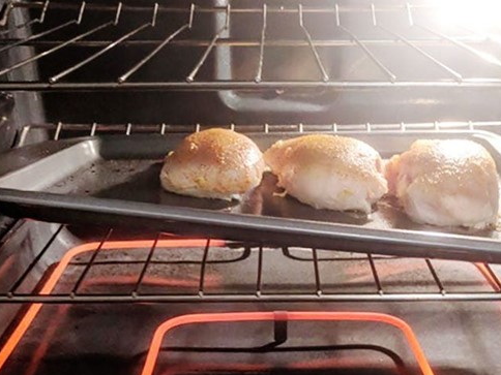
The raw chicken piece at (328, 172) length?
It comes to about 10.5 cm.
i need the depth for the raw chicken piece at (328, 172)
That's 82.6 cm.
